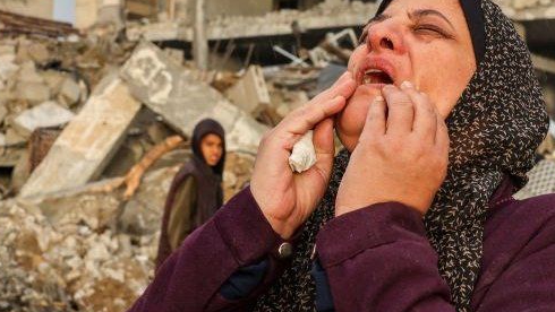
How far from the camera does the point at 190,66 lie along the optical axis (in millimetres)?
15992

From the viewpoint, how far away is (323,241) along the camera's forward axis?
1075 mm

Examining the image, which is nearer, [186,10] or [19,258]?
[19,258]

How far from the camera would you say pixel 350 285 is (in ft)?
3.37

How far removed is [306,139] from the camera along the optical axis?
1.22m

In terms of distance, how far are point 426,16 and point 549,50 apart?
75.2 ft

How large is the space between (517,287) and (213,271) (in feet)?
1.21

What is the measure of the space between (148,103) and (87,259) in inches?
103

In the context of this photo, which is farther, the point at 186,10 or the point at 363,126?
the point at 186,10

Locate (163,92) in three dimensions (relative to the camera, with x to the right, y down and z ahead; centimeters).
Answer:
(-121, -68, 950)

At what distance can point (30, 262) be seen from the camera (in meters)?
7.13

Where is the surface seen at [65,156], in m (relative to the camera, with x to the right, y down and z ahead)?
(-2.19, 0.01, 9.09)

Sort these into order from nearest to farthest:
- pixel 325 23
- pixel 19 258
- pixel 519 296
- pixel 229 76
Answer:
1. pixel 519 296
2. pixel 19 258
3. pixel 229 76
4. pixel 325 23

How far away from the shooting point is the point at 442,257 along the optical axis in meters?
1.15

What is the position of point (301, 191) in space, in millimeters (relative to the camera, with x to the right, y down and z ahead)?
(32, 47, 1197)

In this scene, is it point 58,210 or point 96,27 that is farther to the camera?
point 96,27

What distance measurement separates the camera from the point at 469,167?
124cm

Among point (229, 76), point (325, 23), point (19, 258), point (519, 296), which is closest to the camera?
point (519, 296)

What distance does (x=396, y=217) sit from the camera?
1.06 meters

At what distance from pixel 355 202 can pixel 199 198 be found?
431cm

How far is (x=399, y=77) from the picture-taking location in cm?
128

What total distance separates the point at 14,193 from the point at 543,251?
9.50m

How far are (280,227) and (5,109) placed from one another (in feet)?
33.6
